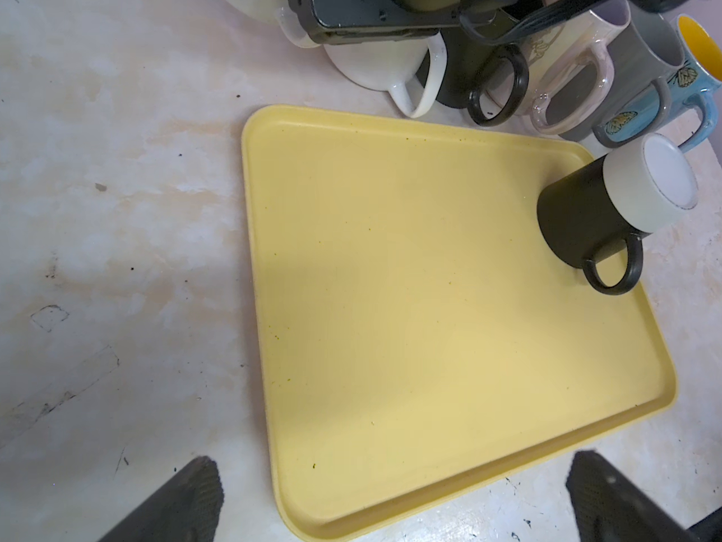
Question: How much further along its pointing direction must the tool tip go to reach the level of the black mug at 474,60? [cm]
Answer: The remaining forward travel before the fingers are even with the black mug at 474,60 is 30.5 cm.

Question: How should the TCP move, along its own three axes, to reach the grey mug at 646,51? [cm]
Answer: The fingertips will meet the grey mug at 646,51 after a gripper-frame move of 23.4 cm to the right, 9.7 cm up and 32.0 cm forward.

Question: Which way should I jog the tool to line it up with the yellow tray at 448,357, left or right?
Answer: Relative to the end effector, the yellow tray falls on the right.

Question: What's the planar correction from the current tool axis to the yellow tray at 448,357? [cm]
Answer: To center the yellow tray at 448,357 on the tool axis, the gripper moves 4.5 cm to the right and 9.7 cm down.

